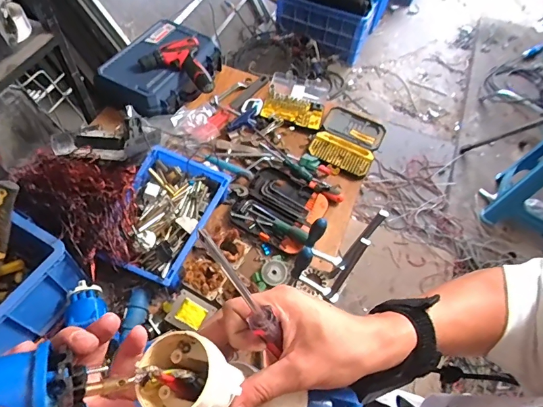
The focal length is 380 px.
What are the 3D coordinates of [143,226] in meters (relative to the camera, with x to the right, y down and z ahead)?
(-0.294, 0.052, 0.877)

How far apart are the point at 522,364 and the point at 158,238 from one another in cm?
71.1

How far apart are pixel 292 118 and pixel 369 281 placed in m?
0.882

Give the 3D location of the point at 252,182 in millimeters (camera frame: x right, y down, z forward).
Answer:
(-51, -57, 1046)

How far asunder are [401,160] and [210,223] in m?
1.577

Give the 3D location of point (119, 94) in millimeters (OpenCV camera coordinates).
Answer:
(-446, -319, 1117)

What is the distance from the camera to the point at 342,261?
3.013 feet

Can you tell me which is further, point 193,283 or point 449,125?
point 449,125

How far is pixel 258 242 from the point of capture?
3.187 feet

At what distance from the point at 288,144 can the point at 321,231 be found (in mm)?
437

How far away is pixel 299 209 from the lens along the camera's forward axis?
1022mm

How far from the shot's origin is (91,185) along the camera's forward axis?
79.0cm

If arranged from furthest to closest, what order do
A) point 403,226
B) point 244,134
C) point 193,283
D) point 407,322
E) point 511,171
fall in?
point 511,171, point 403,226, point 244,134, point 193,283, point 407,322

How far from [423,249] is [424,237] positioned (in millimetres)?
75

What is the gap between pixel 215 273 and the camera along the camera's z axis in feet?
2.858

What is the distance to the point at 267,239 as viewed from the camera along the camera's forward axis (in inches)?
37.93

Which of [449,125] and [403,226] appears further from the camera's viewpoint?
[449,125]

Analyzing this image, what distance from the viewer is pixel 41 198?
751mm

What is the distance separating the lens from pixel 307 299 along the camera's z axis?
0.910 feet

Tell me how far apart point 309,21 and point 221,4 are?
0.635 metres

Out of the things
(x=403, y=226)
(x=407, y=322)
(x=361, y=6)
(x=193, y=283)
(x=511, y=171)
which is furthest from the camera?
(x=361, y=6)

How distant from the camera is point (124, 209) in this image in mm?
868

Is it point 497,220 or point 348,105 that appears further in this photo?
point 348,105
